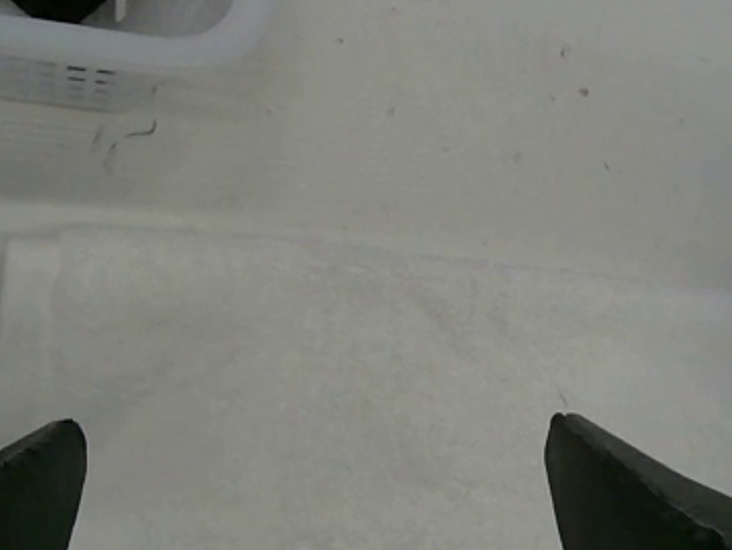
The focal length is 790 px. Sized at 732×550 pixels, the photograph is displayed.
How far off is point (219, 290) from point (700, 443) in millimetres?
267

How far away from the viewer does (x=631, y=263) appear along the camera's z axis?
437 millimetres

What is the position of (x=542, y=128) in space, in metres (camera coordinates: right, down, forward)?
(0.099, -0.082, 0.443)

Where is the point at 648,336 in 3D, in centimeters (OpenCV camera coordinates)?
(15.2, 3.4, 42.6)

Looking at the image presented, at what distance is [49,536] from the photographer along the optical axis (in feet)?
0.42

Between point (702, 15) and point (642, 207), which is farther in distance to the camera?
point (702, 15)

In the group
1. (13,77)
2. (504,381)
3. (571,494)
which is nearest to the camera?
(571,494)

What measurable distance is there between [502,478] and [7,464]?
0.940 ft

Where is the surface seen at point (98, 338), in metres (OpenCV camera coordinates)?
(-0.108, 0.026, 0.317)

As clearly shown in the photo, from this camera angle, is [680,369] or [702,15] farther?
[702,15]

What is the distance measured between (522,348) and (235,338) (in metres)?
0.15

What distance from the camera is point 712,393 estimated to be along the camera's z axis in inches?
16.96

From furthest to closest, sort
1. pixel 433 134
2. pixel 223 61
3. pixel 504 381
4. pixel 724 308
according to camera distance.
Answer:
pixel 724 308 → pixel 433 134 → pixel 504 381 → pixel 223 61

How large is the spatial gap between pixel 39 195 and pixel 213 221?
0.243 ft

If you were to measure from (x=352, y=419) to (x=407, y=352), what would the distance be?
4.3cm

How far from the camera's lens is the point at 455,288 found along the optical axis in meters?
0.39

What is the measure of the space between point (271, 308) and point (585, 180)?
0.20 m

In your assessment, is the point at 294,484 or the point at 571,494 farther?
the point at 294,484

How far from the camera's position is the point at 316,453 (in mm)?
333

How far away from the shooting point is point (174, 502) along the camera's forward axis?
30.5cm

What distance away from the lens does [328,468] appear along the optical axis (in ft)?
1.09

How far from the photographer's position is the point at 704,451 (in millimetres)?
417

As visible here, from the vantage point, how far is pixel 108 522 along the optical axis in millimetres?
293
